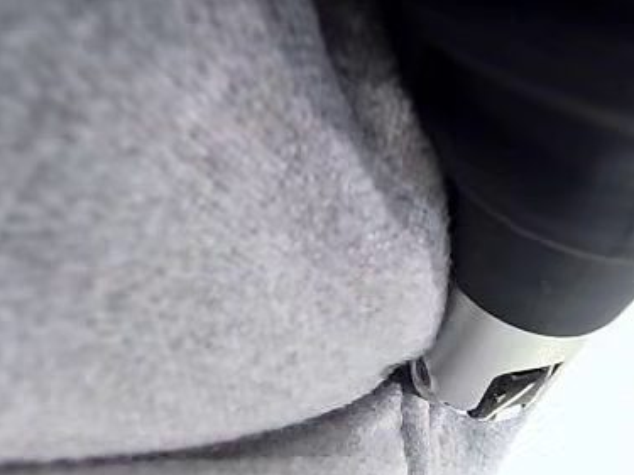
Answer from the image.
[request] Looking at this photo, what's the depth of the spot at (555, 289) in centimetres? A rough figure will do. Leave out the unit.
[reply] 6
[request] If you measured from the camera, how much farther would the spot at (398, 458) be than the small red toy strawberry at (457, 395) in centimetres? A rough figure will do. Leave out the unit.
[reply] not in view
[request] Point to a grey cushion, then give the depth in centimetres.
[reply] (115, 230), 5 centimeters
